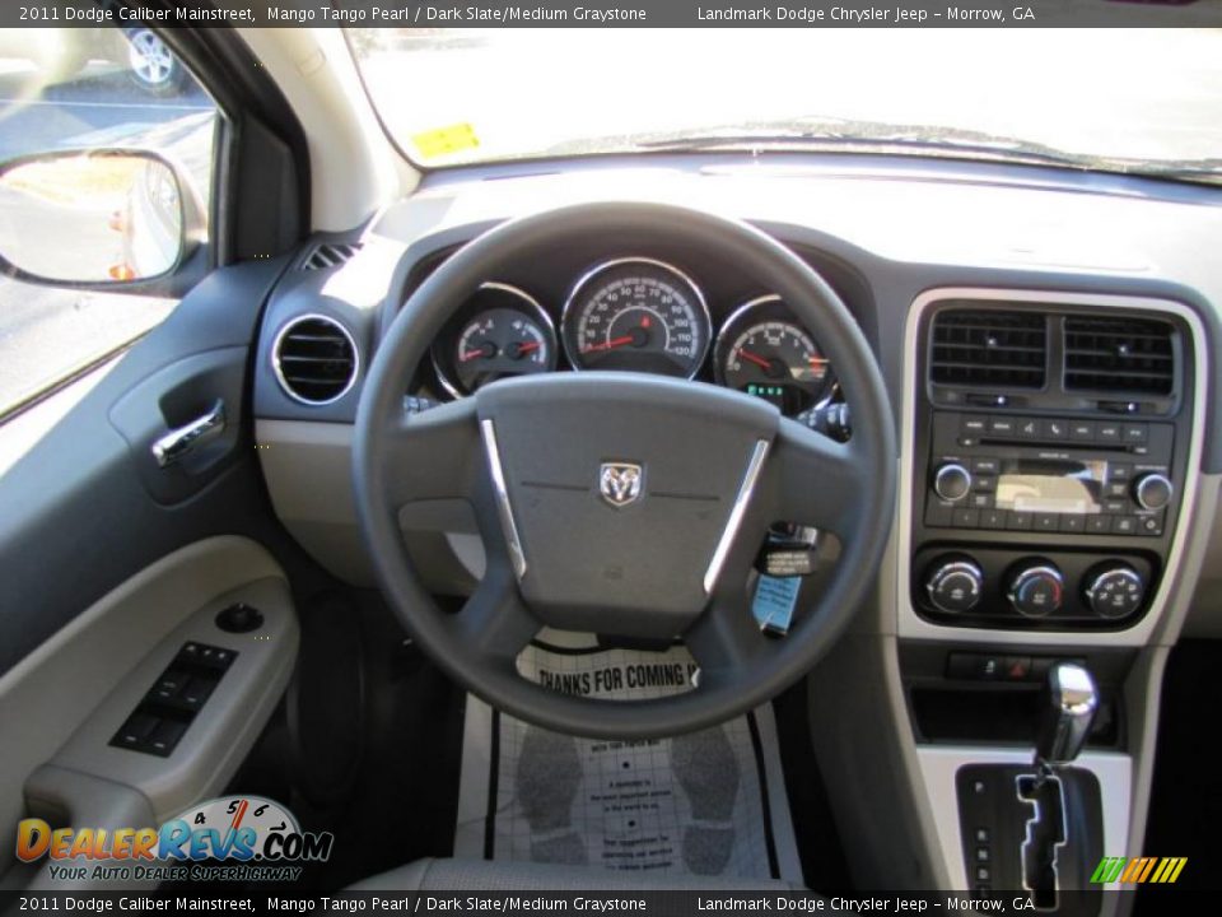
From the image, the width of the silver trim bezel @ [909, 457] is estimated at 26.3 cm.
Measured across, the center console @ [1039, 559] comes to 24.0 cm.
The longest side of the instrument cluster is approximately 33.9 cm.
The estimated width of the steering wheel is 40.2 cm.
The 3D distance between the center console @ [1039, 559] and the steering wheel @ [593, 520] comes to 42.2 cm.
